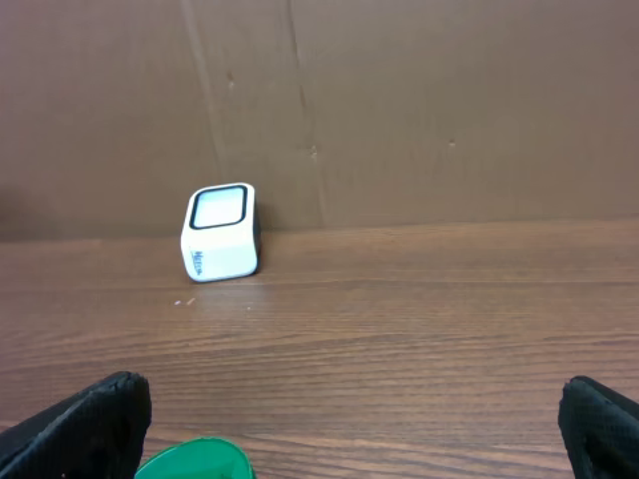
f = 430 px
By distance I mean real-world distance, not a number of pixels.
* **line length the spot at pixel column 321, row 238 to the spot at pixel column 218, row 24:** 0.316 meters.
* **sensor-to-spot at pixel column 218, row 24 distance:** 0.573 meters.
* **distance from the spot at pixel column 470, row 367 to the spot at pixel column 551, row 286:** 0.155 meters.
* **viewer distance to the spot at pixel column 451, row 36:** 0.510 meters.
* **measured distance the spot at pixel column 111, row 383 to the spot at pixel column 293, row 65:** 0.549 meters.
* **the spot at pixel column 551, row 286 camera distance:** 0.431 meters.
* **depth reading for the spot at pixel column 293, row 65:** 0.572 meters.
